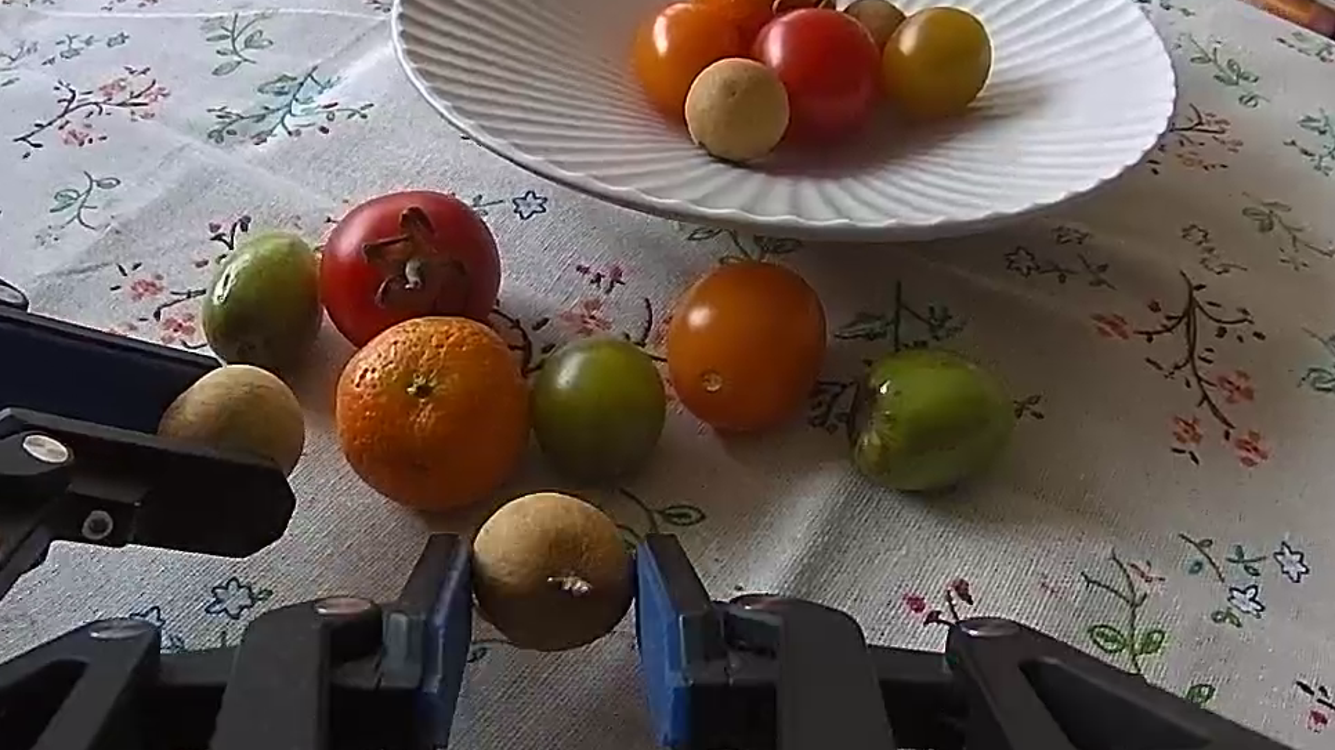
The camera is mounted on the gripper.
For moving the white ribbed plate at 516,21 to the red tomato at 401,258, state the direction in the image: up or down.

Down.

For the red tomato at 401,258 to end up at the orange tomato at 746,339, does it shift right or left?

Right.

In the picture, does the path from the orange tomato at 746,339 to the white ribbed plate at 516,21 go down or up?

Up.

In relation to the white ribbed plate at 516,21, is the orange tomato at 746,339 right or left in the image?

Right.

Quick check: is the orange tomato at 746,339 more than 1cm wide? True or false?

True.

